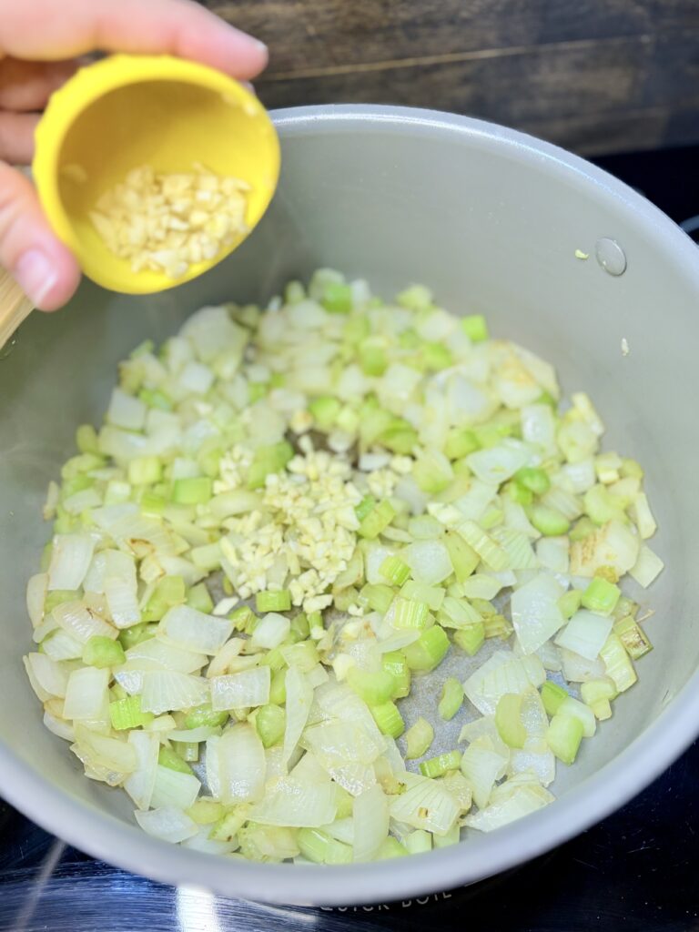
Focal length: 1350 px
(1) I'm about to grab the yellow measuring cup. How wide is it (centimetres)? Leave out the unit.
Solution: 5.6
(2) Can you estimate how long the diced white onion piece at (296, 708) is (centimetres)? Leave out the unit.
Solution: 2.4
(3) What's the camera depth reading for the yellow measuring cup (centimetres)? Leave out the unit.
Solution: 32.6
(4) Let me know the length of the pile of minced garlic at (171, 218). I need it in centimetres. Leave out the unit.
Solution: 3.7
